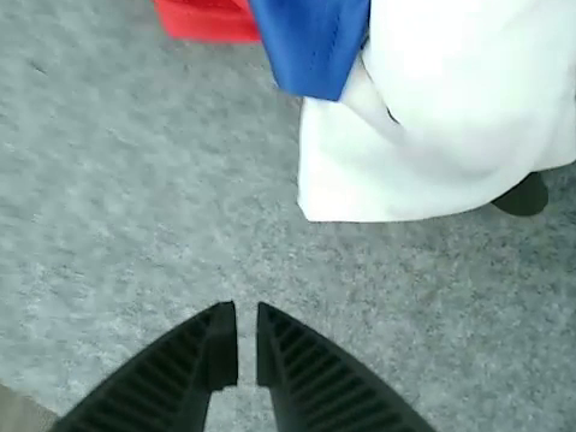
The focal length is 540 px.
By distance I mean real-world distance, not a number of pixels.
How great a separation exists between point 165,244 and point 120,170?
41mm

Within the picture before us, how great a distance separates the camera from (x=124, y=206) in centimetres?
26.0

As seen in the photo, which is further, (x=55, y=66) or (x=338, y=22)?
(x=55, y=66)

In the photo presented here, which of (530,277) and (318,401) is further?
(530,277)

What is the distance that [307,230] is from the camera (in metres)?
0.25

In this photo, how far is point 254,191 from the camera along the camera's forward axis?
9.85 inches

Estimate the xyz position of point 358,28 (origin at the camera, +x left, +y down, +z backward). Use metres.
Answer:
(-0.025, -0.065, -0.192)

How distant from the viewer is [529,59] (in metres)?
0.16

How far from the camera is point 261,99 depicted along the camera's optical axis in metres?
0.24

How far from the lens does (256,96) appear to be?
0.24m

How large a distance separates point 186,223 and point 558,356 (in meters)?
0.18

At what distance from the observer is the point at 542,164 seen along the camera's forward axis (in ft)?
0.57

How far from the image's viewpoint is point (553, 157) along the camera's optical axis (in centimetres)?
17.1

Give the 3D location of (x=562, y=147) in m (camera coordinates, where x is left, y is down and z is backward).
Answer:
(-0.083, -0.021, -0.170)

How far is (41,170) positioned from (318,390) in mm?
214

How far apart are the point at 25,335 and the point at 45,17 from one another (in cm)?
15.7

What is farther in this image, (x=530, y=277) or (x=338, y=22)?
(x=530, y=277)
